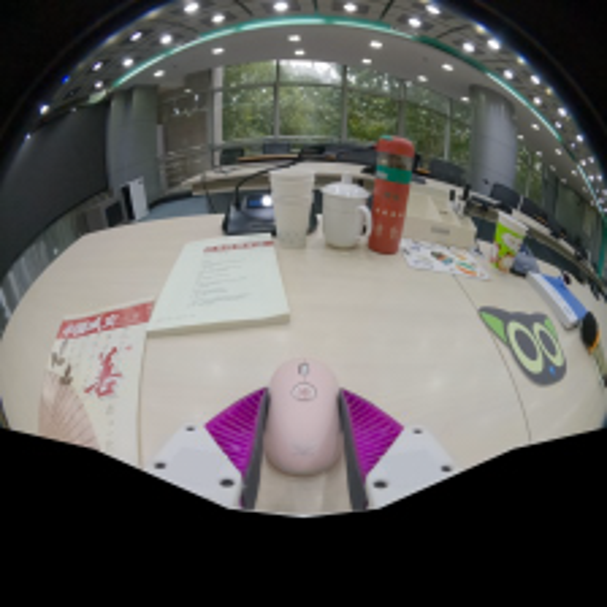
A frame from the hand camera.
Comparing the point at (402, 315) with the mouse at pixel (299, 429), the object at greater depth is the point at (402, 315).
The camera depth at the red bottle at pixel (394, 193) is 356 mm.
Relative to the camera, the white mug at pixel (345, 220) sits at a depth of 387 mm.
Along the camera's viewing axis, the point at (359, 253) is 425 mm out.
Subtracting the depth of the table at pixel (353, 326) from that of the booklet at pixel (223, 280) gives 52 mm.
